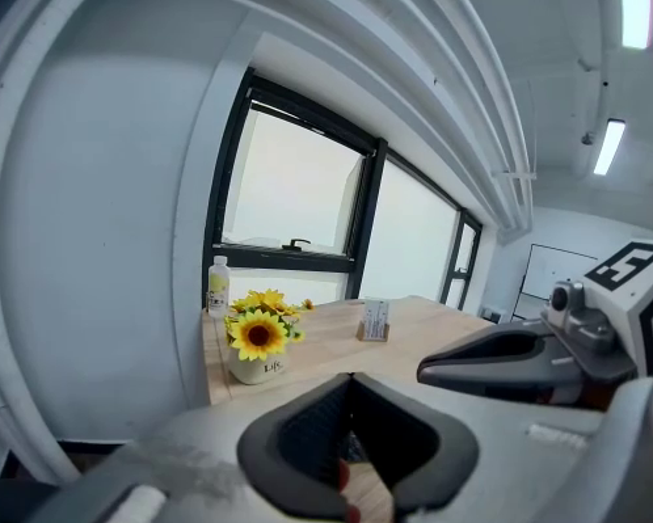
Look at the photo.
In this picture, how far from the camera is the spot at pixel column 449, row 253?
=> 2.16 meters.
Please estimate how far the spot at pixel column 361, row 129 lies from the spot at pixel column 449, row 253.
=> 1.82 meters.
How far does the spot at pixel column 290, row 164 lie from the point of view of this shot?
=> 1.01 meters.
